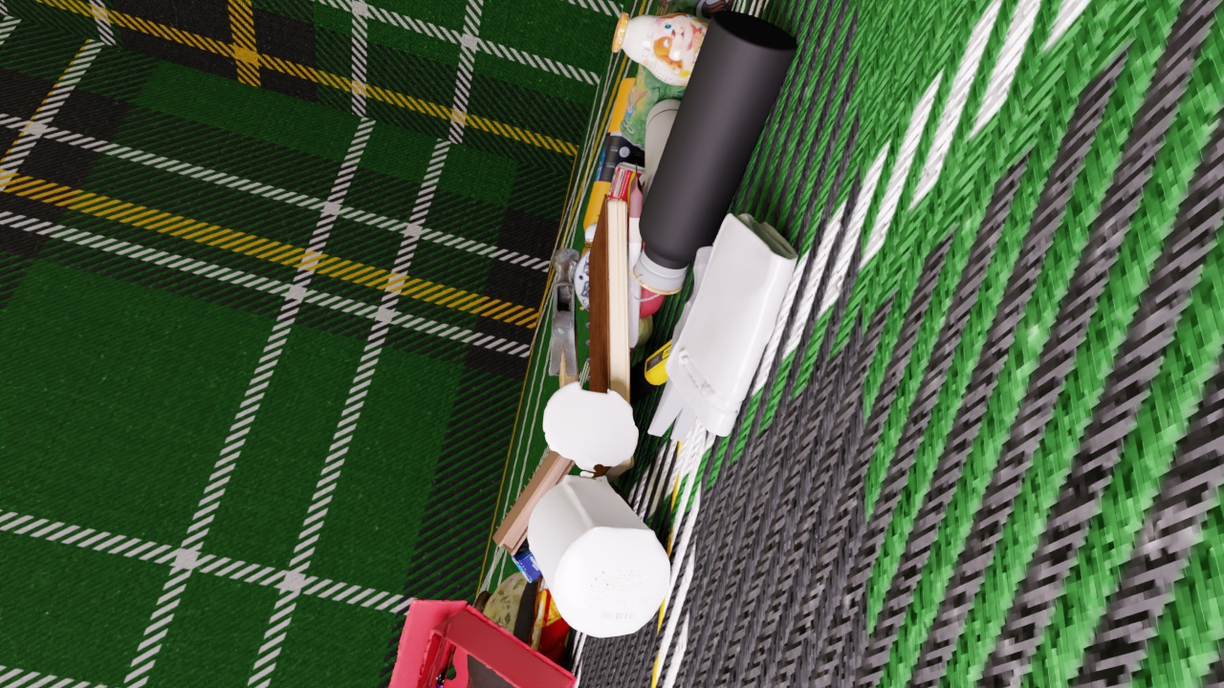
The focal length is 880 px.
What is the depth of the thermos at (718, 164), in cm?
65.4
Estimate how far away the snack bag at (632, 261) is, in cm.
75.5
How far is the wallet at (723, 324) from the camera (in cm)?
51.4
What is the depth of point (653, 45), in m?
0.77
